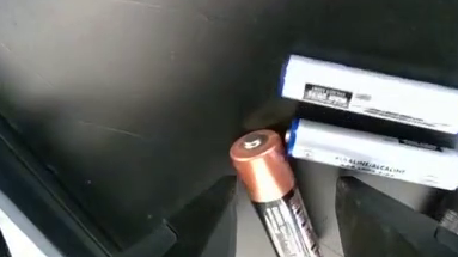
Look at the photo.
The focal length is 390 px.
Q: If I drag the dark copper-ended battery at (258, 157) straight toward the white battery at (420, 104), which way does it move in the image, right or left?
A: right
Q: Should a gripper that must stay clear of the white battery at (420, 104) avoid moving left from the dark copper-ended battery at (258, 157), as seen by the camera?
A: no
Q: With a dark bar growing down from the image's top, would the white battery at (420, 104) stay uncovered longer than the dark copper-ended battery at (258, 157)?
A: no
